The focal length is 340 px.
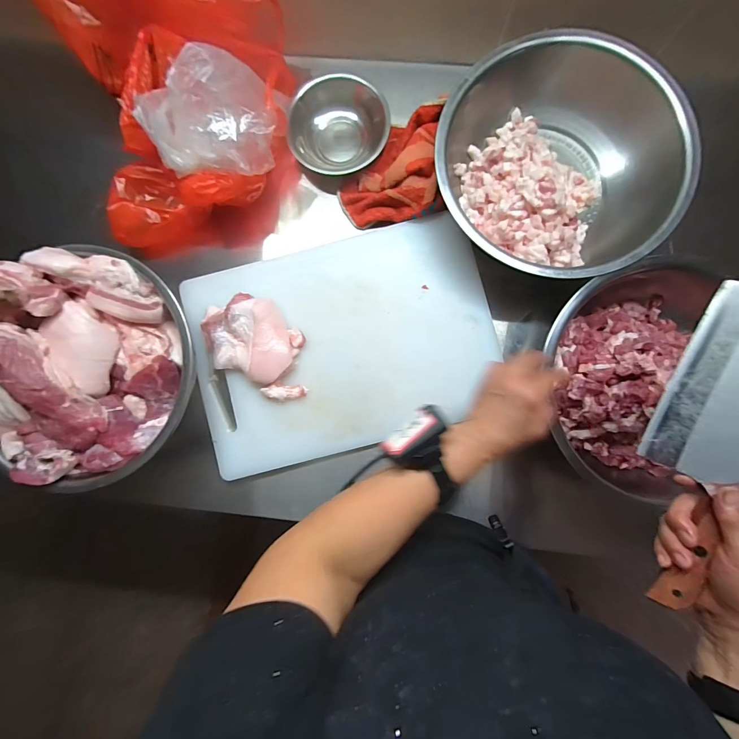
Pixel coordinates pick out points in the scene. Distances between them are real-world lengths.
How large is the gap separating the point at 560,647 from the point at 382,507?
168 mm

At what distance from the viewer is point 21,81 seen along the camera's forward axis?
0.584 meters

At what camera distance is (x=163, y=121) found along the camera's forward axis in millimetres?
456

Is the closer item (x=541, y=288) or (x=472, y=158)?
(x=472, y=158)

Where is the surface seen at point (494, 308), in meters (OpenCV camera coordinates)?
(0.249, -0.121, 0.685)

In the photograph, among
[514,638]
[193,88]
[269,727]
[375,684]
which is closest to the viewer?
[269,727]

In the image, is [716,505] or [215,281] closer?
[716,505]

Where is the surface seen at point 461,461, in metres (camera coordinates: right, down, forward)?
(0.096, 0.097, 0.363)

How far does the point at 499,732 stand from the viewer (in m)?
0.159

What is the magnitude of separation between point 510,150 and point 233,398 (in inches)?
21.97

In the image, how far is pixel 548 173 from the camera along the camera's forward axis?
0.468 meters

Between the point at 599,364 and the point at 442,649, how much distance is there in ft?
1.386

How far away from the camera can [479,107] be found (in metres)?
0.507

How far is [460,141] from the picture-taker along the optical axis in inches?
20.28

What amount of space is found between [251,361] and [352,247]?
0.238m

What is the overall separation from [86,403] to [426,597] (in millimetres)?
499

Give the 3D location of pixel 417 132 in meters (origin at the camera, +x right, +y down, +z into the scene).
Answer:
(0.076, -0.379, 0.552)

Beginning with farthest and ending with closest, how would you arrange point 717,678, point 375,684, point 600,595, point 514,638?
1. point 600,595
2. point 717,678
3. point 514,638
4. point 375,684

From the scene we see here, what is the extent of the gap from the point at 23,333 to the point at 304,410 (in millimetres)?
379

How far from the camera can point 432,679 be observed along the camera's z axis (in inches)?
6.72

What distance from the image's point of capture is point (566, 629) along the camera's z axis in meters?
0.213

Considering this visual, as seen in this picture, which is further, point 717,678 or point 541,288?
point 541,288

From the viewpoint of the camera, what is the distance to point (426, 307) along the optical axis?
55.7 cm
